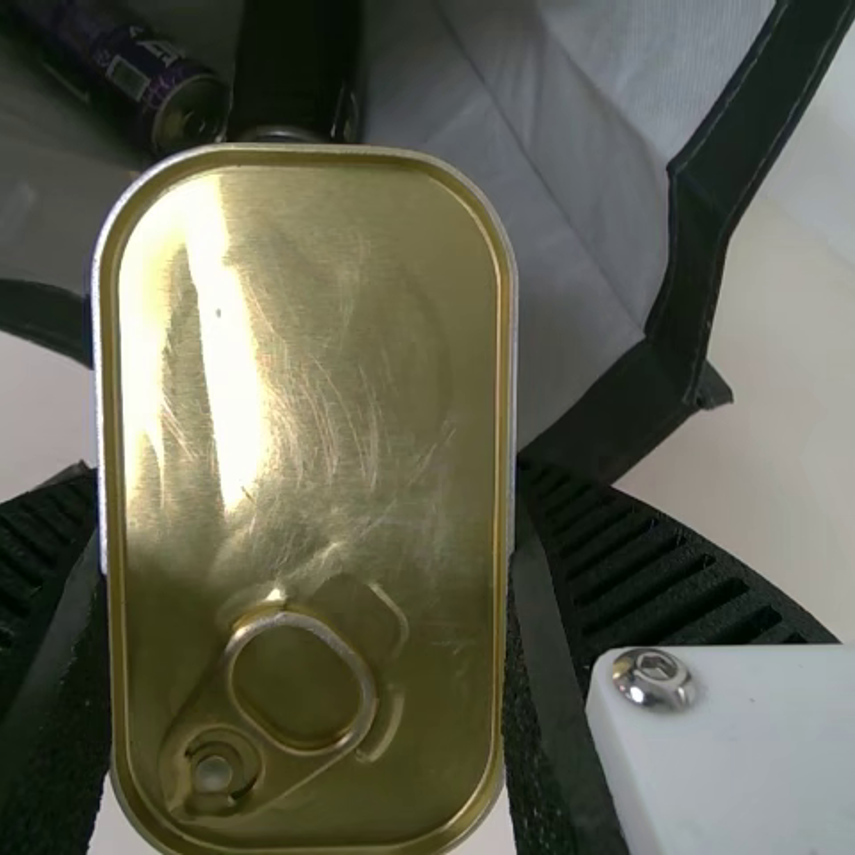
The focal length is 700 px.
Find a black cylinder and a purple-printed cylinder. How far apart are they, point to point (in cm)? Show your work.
Black cylinder: pixel (296, 73), depth ≈ 33.6 cm
Purple-printed cylinder: pixel (123, 68), depth ≈ 33.8 cm
Gap across the image ≈ 8.5 cm
Depth gap = 33.8 - 33.6 = 0.2 cm
Straight-line distance = √(gap across the image² + depth gap²) = √(8.5² + 0.2²) = 8.5 cm
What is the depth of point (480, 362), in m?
0.09
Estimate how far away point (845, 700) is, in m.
0.06
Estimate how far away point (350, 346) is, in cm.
8.9
